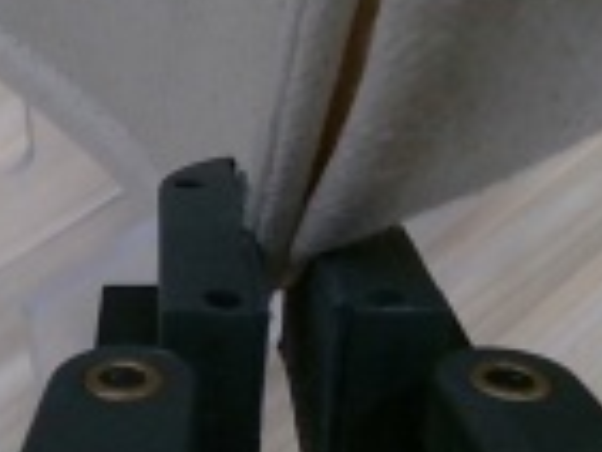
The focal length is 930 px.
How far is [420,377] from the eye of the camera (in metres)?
0.088

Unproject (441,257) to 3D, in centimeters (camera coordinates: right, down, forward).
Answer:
(3.4, 0.8, 23.4)

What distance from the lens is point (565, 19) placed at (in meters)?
0.086

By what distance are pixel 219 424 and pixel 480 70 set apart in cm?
4.0

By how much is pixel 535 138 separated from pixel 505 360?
1.02 inches

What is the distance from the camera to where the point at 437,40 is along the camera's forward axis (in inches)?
3.25

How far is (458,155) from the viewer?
0.096 m

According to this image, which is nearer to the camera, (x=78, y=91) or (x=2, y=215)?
(x=78, y=91)

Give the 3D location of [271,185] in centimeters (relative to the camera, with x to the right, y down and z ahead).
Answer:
(-0.3, -0.4, 9.6)

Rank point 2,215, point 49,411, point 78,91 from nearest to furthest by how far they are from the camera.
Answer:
point 49,411 → point 78,91 → point 2,215

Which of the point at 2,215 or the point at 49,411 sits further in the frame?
the point at 2,215

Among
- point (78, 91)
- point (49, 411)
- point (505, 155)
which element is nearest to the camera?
point (49, 411)

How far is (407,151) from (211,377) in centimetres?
2.9

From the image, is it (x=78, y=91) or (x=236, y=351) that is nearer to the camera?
(x=236, y=351)

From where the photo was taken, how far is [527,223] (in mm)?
244

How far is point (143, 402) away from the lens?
0.239 feet

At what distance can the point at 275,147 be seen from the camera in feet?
0.309

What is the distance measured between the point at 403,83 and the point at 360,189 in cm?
1.3

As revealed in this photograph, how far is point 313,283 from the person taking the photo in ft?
0.319

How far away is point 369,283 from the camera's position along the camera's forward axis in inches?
3.59

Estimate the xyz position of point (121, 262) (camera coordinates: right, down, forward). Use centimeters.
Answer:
(-4.4, 0.9, 22.3)

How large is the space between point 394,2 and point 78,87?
0.332ft
